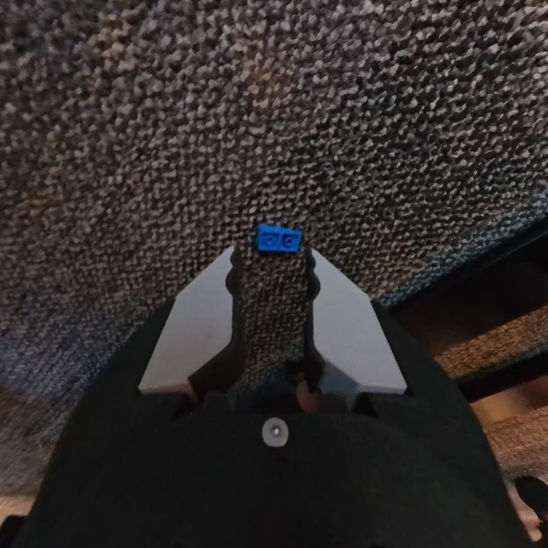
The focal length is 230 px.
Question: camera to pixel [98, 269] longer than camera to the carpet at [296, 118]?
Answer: yes

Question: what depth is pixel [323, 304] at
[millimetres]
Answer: 91 mm

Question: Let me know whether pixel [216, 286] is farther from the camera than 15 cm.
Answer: no

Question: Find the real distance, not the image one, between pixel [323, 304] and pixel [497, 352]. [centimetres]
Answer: 29.7 cm

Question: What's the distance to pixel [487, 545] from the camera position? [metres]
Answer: 0.037 m

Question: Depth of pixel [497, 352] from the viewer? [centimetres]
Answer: 25.9 cm

